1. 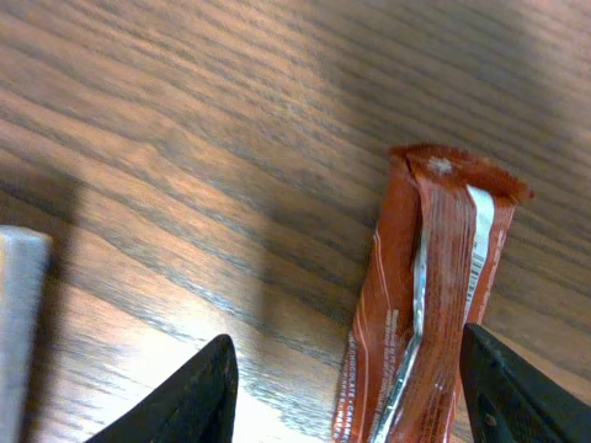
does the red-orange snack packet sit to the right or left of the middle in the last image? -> right
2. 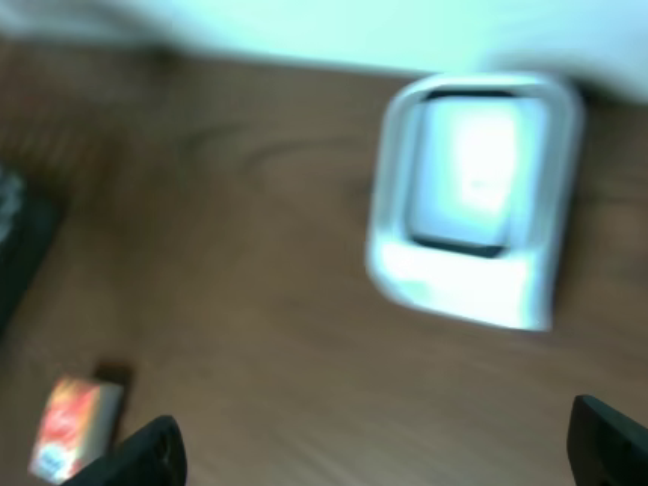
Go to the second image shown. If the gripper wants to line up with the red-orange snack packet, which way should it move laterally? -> left
